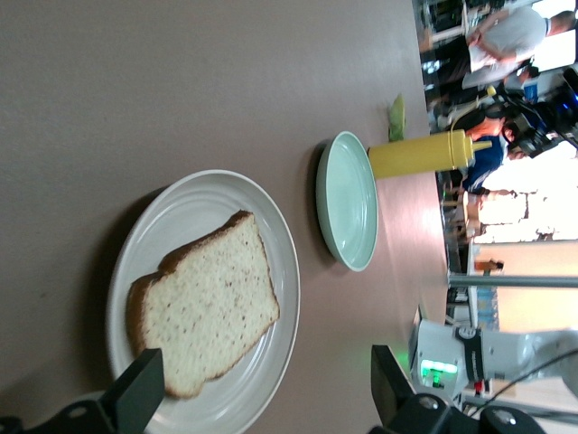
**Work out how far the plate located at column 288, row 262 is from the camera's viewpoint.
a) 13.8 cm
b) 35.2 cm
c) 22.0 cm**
b) 35.2 cm

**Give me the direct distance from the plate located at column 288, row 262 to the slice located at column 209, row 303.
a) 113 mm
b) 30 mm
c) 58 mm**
a) 113 mm

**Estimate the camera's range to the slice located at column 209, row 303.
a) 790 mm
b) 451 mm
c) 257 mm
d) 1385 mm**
c) 257 mm

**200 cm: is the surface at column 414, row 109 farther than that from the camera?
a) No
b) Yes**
a) No

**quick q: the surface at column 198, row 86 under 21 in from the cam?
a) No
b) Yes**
b) Yes

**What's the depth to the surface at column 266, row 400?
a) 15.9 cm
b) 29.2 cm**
b) 29.2 cm

